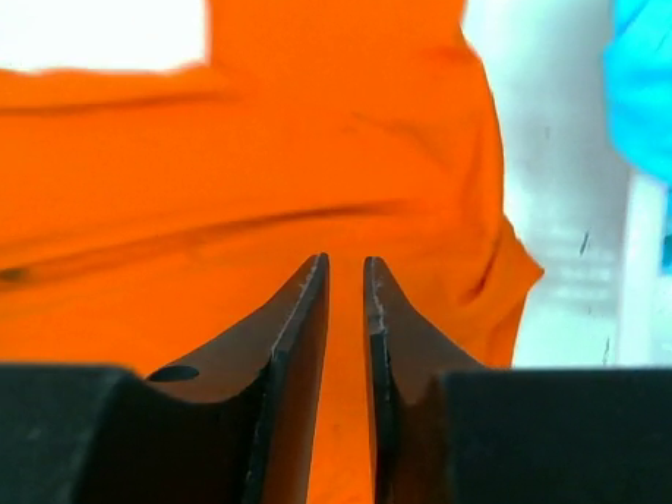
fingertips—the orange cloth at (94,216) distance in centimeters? 24.0 cm
